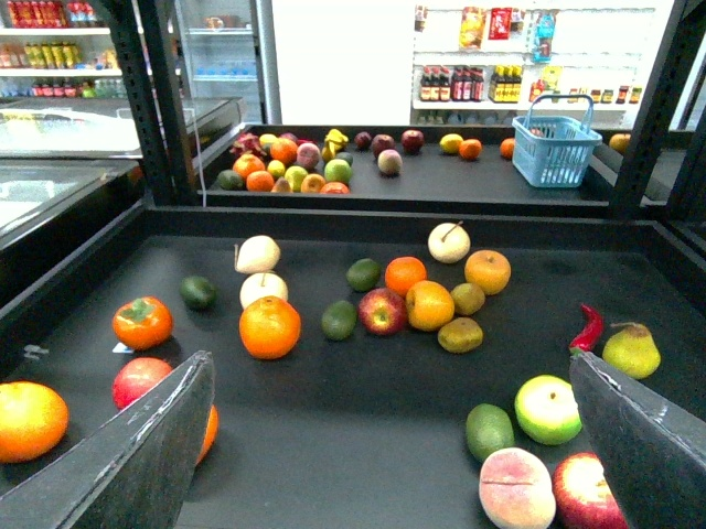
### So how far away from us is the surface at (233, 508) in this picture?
49.6 centimetres.

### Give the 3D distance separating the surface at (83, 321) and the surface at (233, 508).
49.9 centimetres.

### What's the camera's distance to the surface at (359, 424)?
59.1 centimetres.

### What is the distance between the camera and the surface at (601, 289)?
85.1 centimetres.

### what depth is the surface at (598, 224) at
96.6 centimetres.

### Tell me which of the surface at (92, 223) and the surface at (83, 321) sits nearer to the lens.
The surface at (83, 321).

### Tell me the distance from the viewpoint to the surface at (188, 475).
8.9 centimetres.

